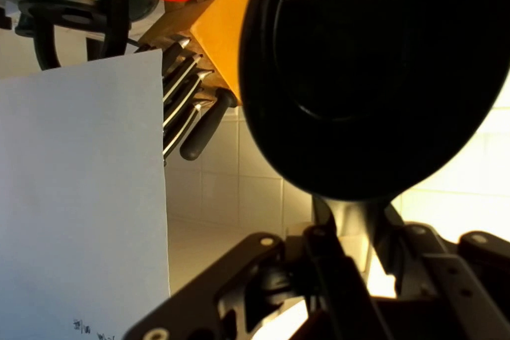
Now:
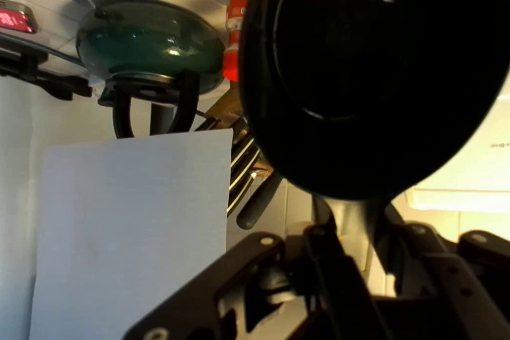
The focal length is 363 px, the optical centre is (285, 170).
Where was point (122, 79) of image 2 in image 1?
[37, 0]
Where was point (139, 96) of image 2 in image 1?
[62, 23]
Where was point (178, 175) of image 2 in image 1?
[110, 106]
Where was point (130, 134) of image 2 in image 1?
[56, 65]
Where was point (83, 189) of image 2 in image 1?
[12, 130]
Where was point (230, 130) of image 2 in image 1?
[158, 51]
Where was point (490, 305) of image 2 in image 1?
on the gripper
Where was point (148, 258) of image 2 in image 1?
[89, 195]
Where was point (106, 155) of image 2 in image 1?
[31, 90]
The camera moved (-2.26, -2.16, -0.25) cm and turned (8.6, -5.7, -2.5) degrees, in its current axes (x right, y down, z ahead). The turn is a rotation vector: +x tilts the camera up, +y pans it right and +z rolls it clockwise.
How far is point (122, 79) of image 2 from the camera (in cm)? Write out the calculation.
In image 1: (37, 0)
Lens distortion: small
Without the rotation = (37, 0) rotated by (-8.6, 5.7, 2.5) degrees = (104, 61)
Parallax in x = 104 - 122 = -18 px
Pixels from centre = 104 - 285 = -181 px
Depth = (focal length * move right - pixels from centre * move ahead) / parallax = (363 * (-2.26) - (-181) * (-0.25)) / (-18) = (-820.38 - 45.25) / (-18) = -865.63 / (-18) = 48.1 cm
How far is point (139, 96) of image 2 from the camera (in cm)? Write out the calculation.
In image 1: (62, 23)
Lens distortion: small
Without the rotation = (62, 23) rotated by (-8.6, 5.7, 2.5) degrees = (123, 81)
Parallax in x = 123 - 139 = -16 px
Pixels from centre = 123 - 285 = -162 px
Depth = (focal length * move right - pixels from centre * move ahead) / parallax = (363 * (-2.26) - (-162) * (-0.25)) / (-16) = (-820.38 - 40.5) / (-16) = -860.88 / (-16) = 53.8 cm
